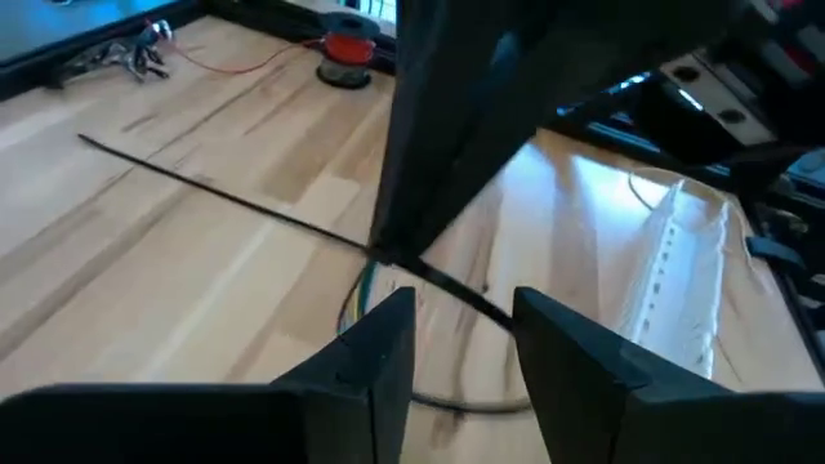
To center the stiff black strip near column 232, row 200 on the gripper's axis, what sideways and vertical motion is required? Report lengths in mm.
Move the gripper 161 millimeters left and 33 millimeters down.

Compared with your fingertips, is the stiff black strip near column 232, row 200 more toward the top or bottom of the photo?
The stiff black strip near column 232, row 200 is nearer the top of the photo than the fingertips.

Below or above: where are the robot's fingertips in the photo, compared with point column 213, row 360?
In the photo, the robot's fingertips are above point column 213, row 360.

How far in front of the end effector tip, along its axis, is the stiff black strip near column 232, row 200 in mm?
Around 232 millimeters forward.

